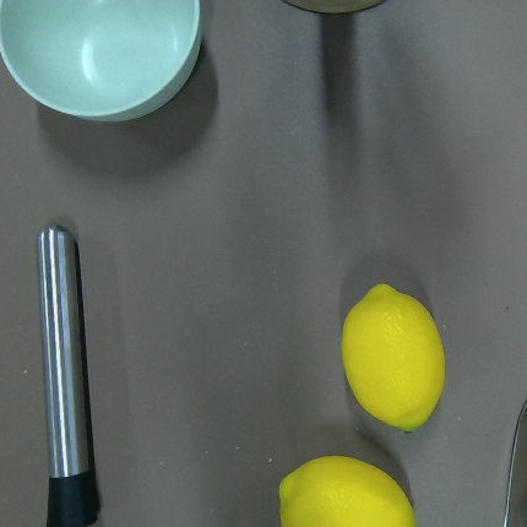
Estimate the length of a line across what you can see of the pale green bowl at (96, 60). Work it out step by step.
Real size ~ 12.3 cm
Edges: (4, 60), (195, 60)
Apparent size = 195 - 4 = 191 px
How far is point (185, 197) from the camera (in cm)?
41.0
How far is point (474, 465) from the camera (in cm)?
38.7
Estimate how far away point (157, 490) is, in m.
0.397
